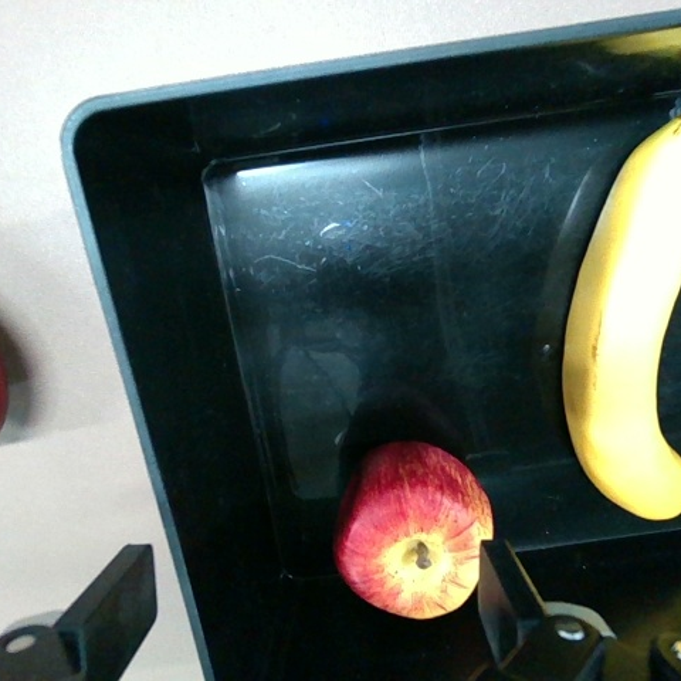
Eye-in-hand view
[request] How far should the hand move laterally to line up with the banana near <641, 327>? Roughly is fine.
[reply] The left/right gap between the gripper fingers and the banana near <641, 327> measures 13 centimeters to the right.
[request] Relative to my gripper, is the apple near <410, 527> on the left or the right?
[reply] With respect to the fingers, the apple near <410, 527> is located on the right.
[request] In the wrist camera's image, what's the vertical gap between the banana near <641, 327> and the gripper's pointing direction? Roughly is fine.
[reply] On the wrist cam picture, the banana near <641, 327> is away from where the fingers aim, vertically, by 6 centimeters up.
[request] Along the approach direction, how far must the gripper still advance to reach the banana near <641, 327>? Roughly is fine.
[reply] The forward distance from the fingertips along the gripper's axis to the banana near <641, 327> is 7 centimeters.
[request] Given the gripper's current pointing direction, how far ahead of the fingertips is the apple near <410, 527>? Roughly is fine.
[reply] Along the gripper's pointing direction, the apple near <410, 527> lies ahead of the fingertips by 6 centimeters.
